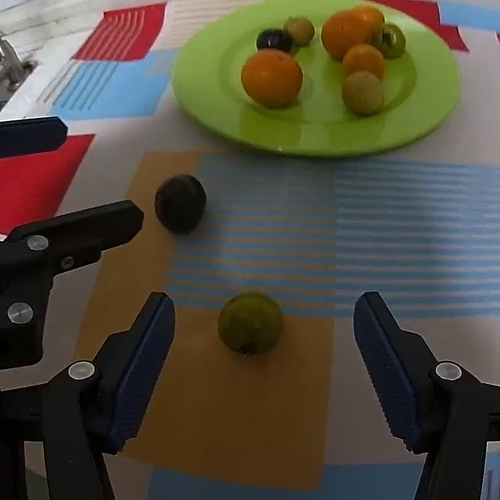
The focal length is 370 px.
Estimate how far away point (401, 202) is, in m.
0.194
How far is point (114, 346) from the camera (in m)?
0.085
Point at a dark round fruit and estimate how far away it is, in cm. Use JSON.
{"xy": [179, 203], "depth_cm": 18.2}
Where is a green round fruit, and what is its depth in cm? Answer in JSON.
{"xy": [250, 321], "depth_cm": 14.0}
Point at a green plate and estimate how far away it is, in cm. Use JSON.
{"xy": [426, 100], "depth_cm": 22.3}
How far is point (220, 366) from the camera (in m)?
0.152
